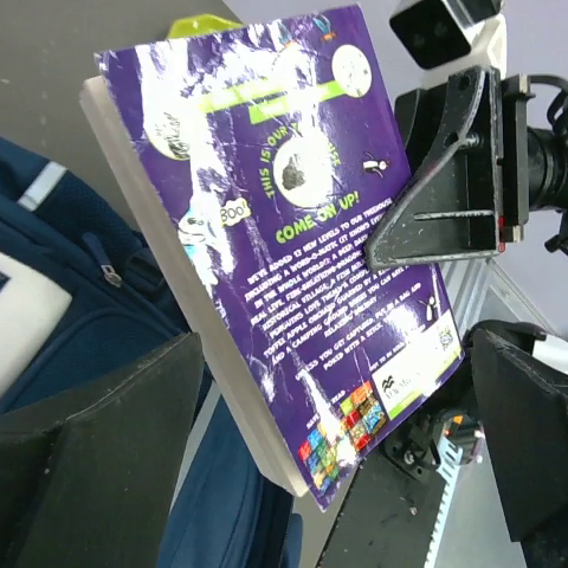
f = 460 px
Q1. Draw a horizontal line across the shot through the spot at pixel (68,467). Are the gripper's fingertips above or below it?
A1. above

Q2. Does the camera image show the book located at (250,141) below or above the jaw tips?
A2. above

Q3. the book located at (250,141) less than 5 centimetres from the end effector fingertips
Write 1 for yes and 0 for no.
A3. 0

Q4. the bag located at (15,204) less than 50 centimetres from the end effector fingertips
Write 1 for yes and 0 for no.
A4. 1

